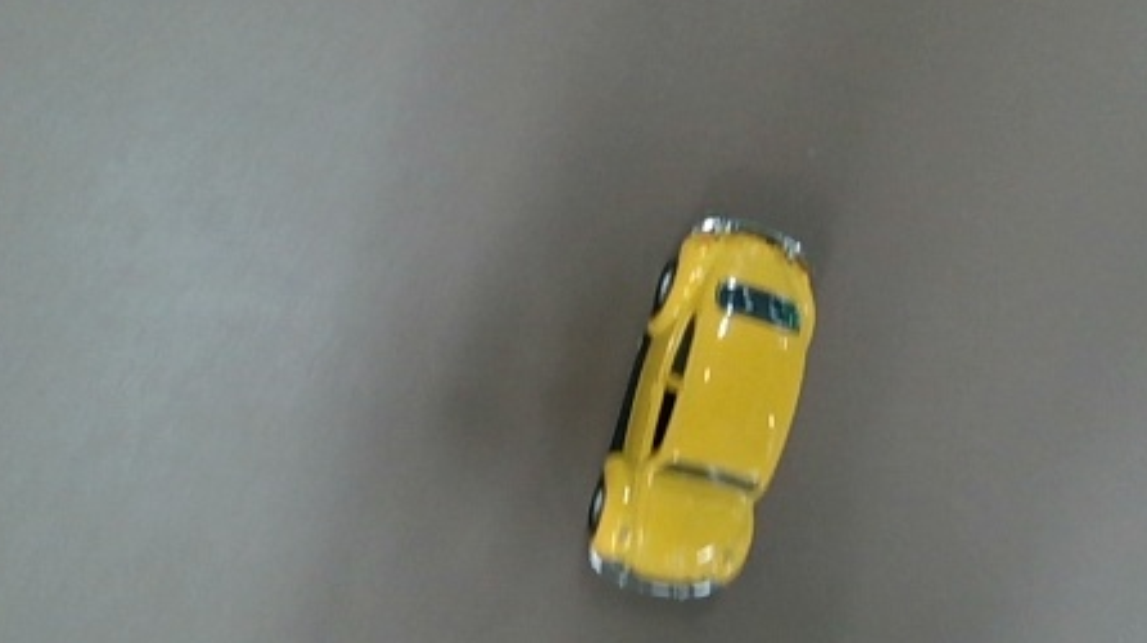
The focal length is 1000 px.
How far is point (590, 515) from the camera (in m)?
0.300
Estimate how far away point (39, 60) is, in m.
0.249
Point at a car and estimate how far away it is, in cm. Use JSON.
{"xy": [708, 407], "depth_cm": 27.5}
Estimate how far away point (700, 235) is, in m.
0.288
